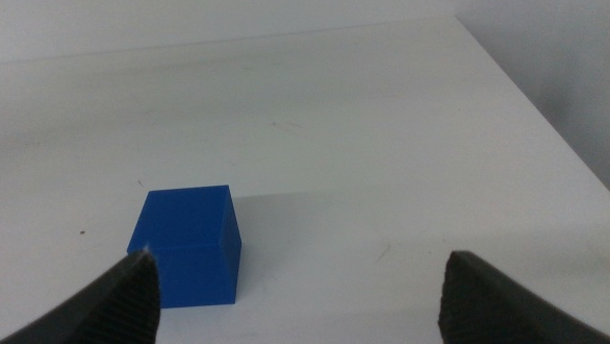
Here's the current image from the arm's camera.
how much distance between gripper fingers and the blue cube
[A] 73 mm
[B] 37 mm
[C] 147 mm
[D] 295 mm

C

